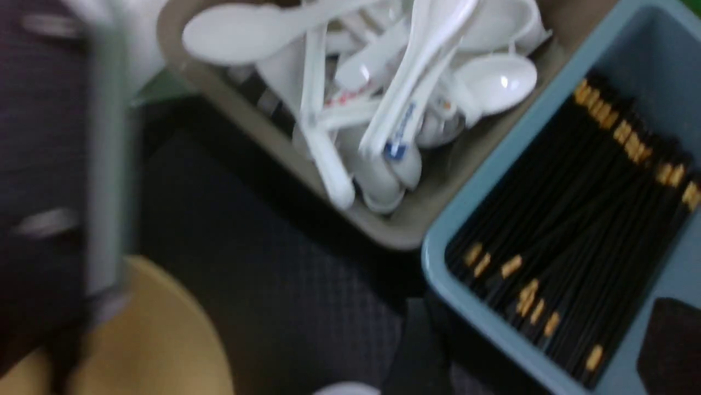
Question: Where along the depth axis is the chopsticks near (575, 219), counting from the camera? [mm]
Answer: approximately 422 mm

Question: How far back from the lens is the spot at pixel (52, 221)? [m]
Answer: approximately 0.130 m

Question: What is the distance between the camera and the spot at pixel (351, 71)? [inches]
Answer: approximately 13.4 in

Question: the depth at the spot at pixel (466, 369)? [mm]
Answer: approximately 398 mm

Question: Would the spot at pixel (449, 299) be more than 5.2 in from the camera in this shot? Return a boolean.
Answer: true

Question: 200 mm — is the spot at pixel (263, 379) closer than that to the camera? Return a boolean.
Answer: false

